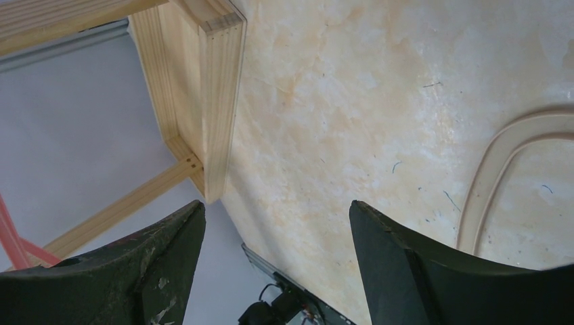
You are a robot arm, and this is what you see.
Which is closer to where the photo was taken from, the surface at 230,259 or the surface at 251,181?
the surface at 251,181

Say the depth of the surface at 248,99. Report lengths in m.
0.419 m

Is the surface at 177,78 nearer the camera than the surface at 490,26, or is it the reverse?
the surface at 490,26

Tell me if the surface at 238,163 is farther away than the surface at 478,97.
yes

